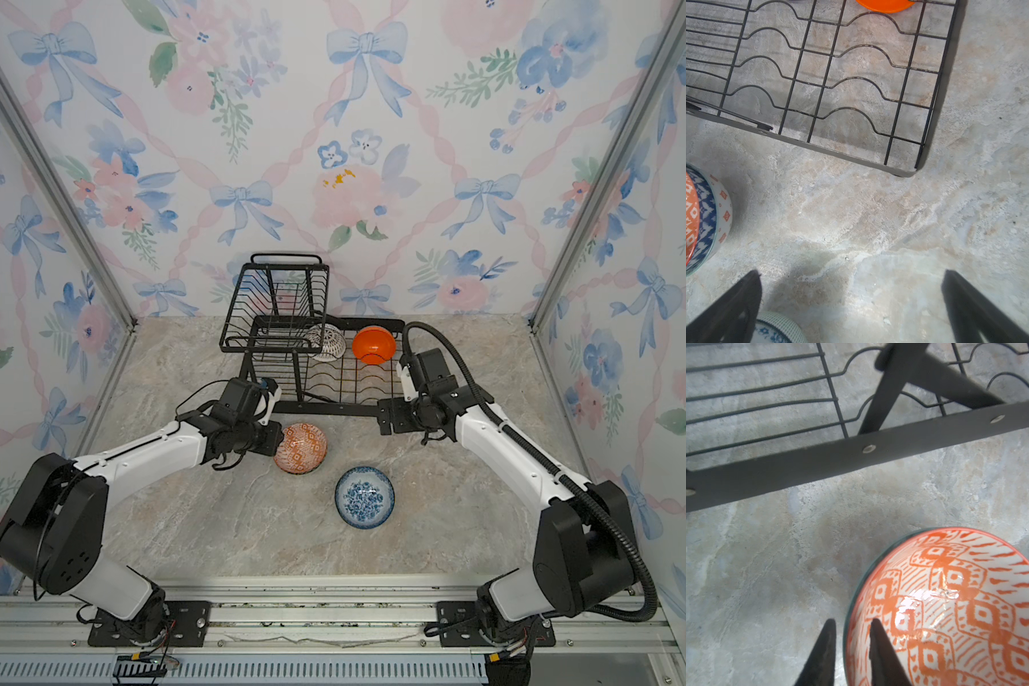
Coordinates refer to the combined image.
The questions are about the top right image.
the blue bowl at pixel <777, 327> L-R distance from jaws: left: 7 centimeters
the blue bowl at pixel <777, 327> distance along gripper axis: 4 centimeters
